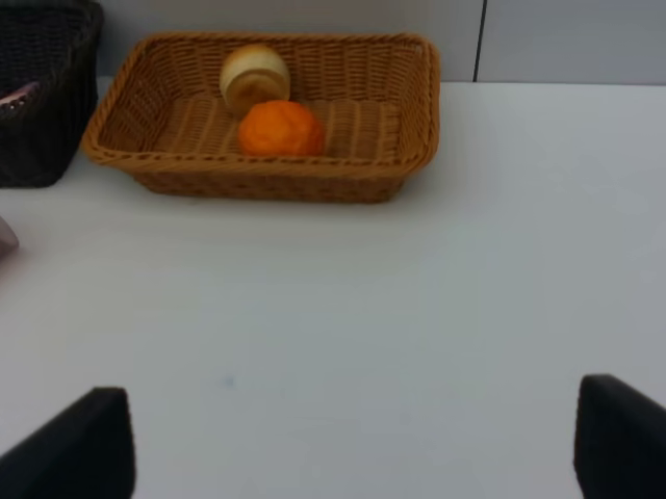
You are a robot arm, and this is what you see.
1. Give the straight-line distance between the tan basket @ 261,186 and the tool tip. Answer in cm. Leave out the unit.
43.3
